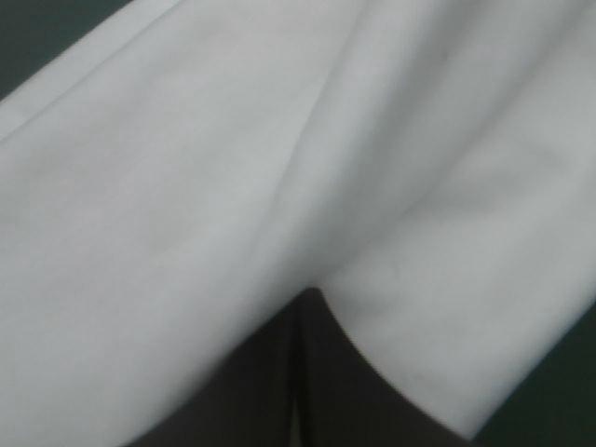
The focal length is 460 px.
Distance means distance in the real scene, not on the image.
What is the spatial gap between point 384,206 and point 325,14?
2.23 inches

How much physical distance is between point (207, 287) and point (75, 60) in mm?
71

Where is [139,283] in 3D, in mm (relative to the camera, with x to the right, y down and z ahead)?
(-40, 22, 120)

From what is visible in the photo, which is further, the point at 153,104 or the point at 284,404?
the point at 153,104

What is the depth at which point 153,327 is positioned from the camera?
0.119 m

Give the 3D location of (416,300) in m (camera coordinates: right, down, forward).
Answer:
(0.033, 0.027, 0.125)

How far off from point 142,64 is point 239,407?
0.312 ft

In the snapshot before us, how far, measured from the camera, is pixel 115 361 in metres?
0.118

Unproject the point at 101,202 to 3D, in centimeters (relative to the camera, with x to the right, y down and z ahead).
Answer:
(-5.1, 0.1, 12.2)

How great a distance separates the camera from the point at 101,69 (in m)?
0.125

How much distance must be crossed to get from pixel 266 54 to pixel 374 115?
0.117 feet

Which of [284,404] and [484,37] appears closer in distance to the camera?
[284,404]

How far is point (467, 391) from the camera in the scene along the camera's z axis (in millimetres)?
121

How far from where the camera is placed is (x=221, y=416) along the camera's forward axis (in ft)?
0.214

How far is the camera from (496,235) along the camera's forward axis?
0.420 feet

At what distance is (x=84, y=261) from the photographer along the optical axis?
4.73 inches

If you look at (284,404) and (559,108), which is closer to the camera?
(284,404)

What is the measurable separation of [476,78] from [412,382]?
85 millimetres

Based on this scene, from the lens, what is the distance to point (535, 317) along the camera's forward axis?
0.124m

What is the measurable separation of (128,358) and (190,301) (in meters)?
0.021

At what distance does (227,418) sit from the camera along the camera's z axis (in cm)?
6.5
